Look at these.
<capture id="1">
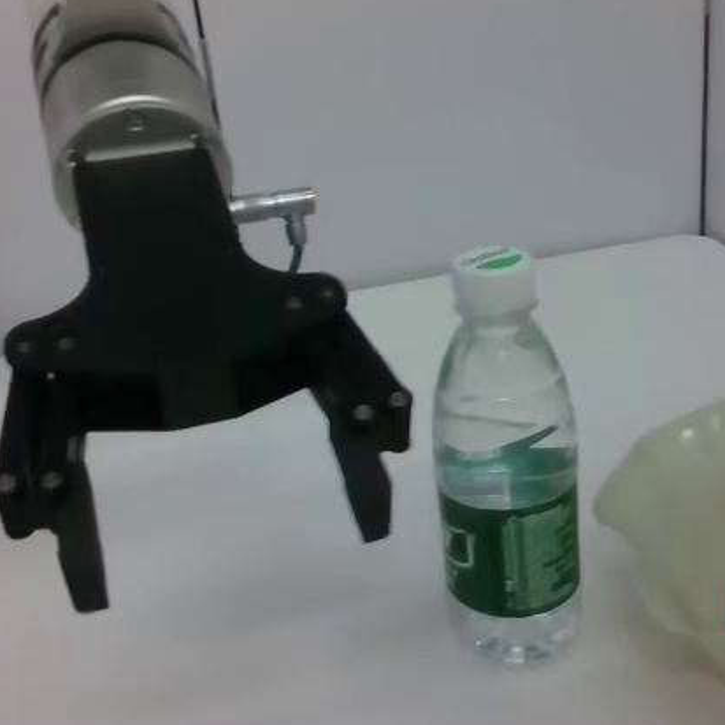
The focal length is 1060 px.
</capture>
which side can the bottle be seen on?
right
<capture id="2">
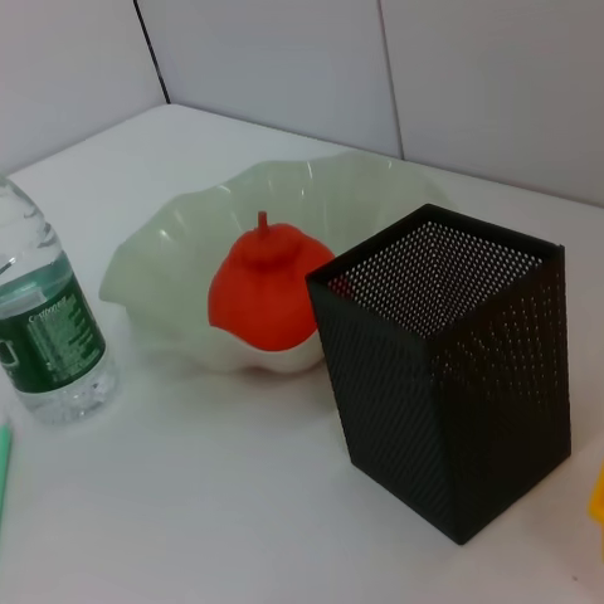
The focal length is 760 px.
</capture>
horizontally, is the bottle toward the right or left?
left
